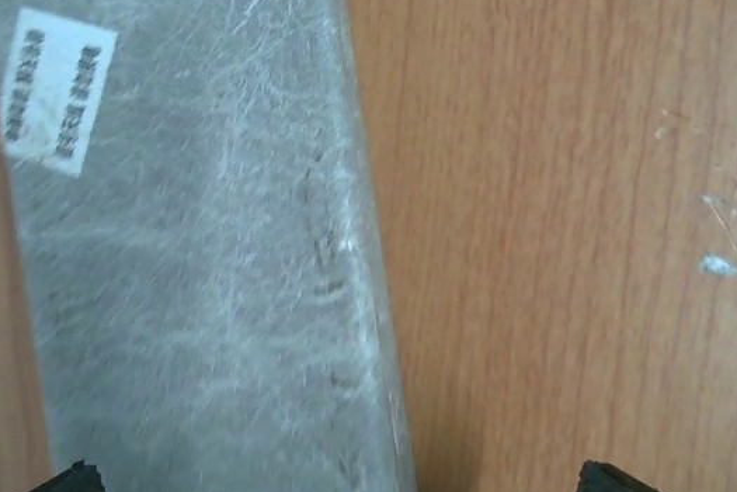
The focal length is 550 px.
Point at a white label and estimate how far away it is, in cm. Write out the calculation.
Position in the image: (61, 56)
Endpoints: (32, 161), (69, 19)
Apparent size = √((69 − 32)² + (161 − 19)²) = 147 px
Real size ≈ 2.6 cm
Depth = focal length × real size ÷ apparent size = 550 × 2.6 ÷ 147 = 9.7 cm
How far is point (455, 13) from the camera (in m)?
0.118
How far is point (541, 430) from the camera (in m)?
0.120
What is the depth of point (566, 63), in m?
0.114
